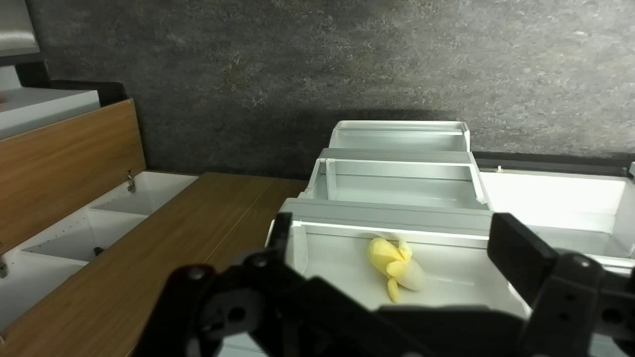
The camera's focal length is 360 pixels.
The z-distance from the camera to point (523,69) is 1.35 metres.
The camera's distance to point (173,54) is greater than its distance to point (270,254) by 1.55 metres.
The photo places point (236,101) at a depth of 1.70 metres.
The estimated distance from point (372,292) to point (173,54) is 1.47 metres.
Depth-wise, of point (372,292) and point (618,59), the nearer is point (372,292).
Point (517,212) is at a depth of 1.40 metres.
